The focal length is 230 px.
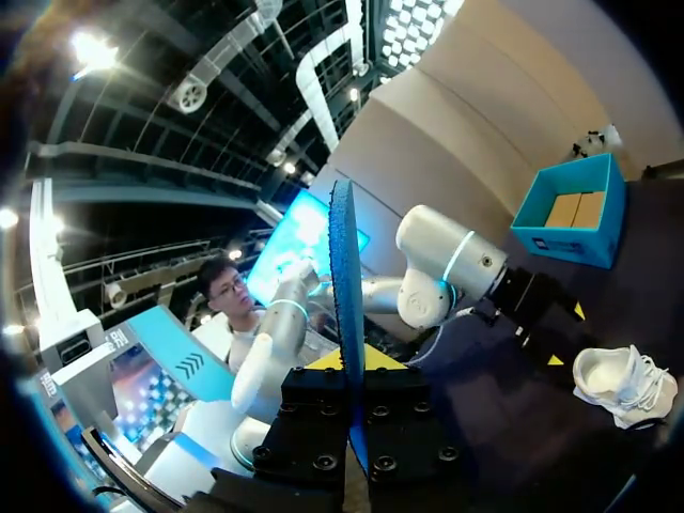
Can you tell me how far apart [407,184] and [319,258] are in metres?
0.921

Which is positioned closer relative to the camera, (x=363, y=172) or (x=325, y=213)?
(x=325, y=213)

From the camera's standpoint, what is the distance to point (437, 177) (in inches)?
63.10

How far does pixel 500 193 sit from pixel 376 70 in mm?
6606

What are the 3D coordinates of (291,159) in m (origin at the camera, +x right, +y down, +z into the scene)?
(-2.287, -3.592, 7.034)

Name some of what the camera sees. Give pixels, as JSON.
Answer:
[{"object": "insole", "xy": [345, 288]}]

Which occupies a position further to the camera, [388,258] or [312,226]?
[388,258]

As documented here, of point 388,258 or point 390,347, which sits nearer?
point 388,258

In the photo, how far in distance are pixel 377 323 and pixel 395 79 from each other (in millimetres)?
2292

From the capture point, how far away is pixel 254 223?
7.207 m

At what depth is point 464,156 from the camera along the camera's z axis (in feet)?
4.805

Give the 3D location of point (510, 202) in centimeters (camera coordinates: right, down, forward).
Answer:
(127.9, -50.4, 151.6)

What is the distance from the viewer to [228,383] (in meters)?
1.839

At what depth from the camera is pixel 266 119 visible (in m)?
5.054

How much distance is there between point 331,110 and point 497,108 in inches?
250.31

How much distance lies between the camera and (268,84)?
4239 mm

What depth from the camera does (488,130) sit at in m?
1.537

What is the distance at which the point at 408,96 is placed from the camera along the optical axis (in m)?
1.422
